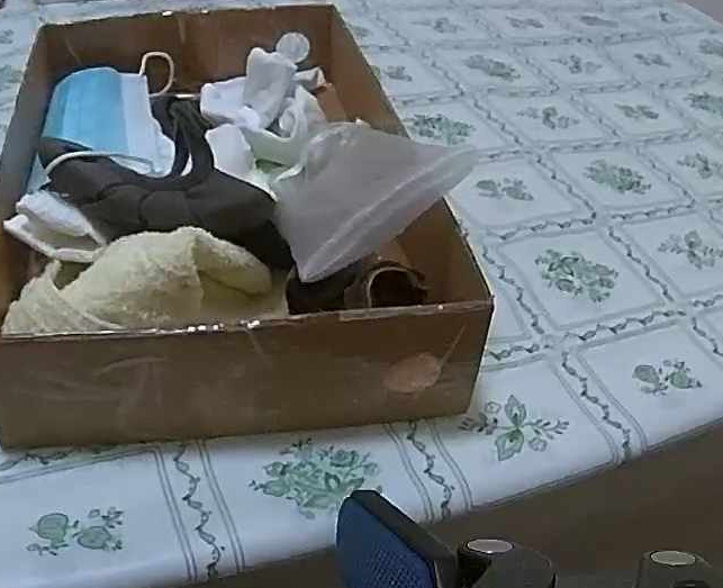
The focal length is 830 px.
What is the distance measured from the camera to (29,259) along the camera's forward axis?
1.302 ft

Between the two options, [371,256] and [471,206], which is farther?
[471,206]

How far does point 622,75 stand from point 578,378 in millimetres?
409

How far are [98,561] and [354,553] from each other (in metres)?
0.206

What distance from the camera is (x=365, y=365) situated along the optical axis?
1.127 ft

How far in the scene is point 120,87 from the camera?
53.4cm

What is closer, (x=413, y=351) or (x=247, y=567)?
(x=247, y=567)

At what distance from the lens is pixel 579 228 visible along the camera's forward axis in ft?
1.690

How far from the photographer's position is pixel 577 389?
0.408m

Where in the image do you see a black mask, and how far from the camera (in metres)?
(159, 201), 0.350 metres

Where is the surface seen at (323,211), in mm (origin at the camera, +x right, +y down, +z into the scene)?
(-17, -36, 375)

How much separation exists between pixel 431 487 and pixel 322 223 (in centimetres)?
12.2

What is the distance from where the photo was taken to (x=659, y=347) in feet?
1.445

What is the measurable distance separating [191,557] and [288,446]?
2.73 inches

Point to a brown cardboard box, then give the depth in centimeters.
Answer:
(237,381), 33.5 centimeters

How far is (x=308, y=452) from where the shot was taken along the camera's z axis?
355 mm

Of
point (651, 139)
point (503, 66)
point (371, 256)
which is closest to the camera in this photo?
point (371, 256)

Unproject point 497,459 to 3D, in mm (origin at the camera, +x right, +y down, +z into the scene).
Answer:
(62, 71, 363)

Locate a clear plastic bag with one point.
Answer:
(361, 190)

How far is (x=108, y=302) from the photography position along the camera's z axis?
1.035 feet

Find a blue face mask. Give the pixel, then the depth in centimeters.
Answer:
[102, 117], 48.8 centimeters

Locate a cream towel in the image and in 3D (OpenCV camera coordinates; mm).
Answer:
[147, 280], at (-82, -5, 318)
